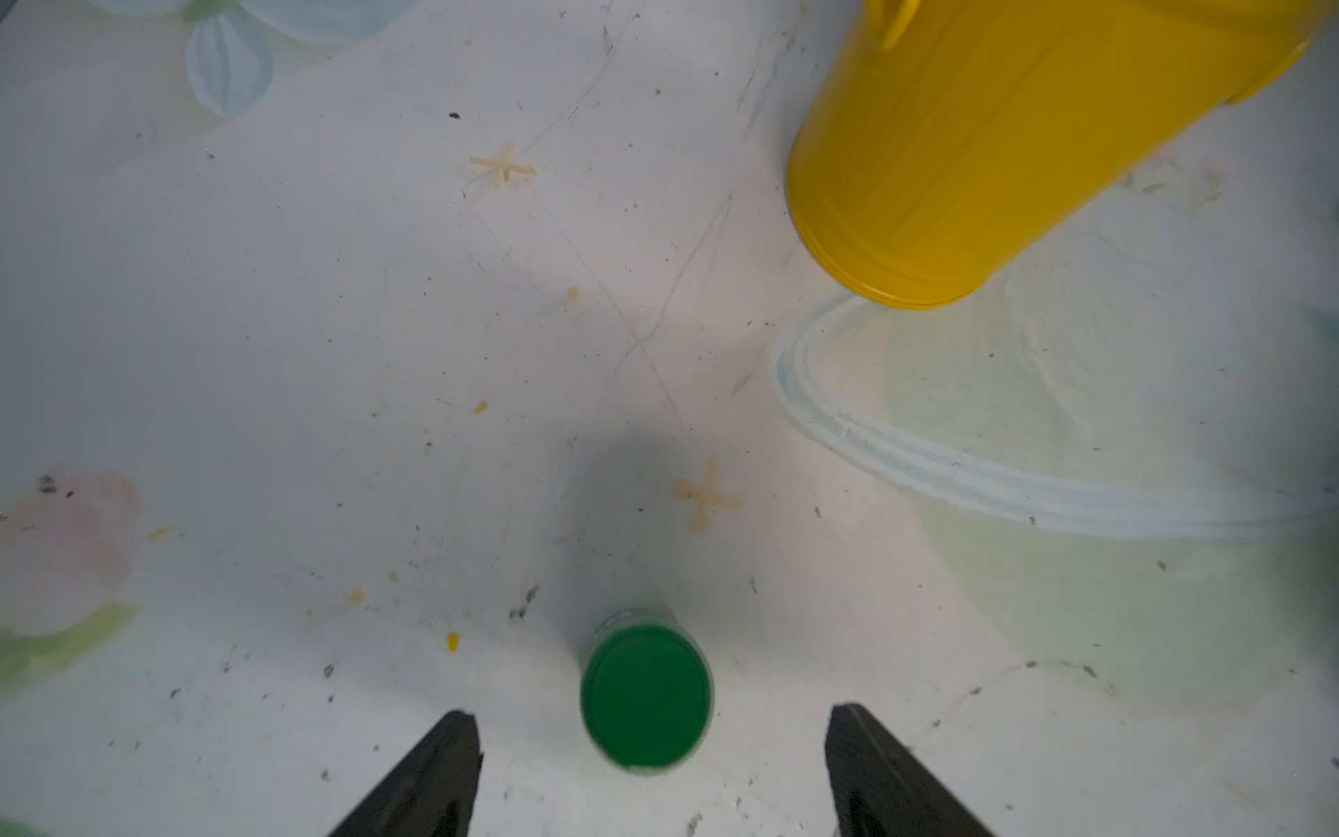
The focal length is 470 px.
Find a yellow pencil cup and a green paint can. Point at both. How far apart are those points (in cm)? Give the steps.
Yellow pencil cup: pixel (987, 109), depth ≈ 10.5 cm
Green paint can: pixel (648, 675), depth ≈ 11.5 cm
Offset in the image plane ≈ 14.5 cm
Depth offset = 11.5 - 10.5 = 1.0 cm
Distance = √(offset in the image plane² + depth offset²) = √(14.5² + 1.0²) = 14.5 cm
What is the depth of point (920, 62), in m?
0.110
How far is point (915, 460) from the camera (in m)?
0.169
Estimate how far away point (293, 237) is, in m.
0.160
